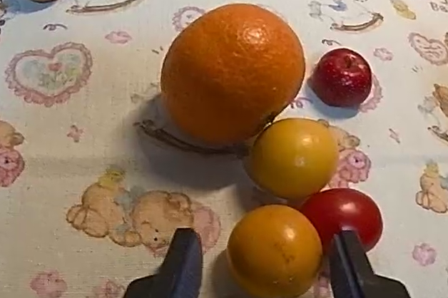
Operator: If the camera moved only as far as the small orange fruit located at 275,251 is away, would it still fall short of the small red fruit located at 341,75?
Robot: Yes.
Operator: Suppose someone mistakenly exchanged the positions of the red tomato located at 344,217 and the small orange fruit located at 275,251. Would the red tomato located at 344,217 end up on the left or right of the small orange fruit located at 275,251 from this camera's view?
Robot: Left.
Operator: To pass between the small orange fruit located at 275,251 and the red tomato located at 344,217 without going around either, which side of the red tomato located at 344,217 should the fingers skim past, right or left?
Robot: Left.
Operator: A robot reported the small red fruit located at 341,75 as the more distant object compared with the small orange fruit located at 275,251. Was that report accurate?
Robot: Yes.
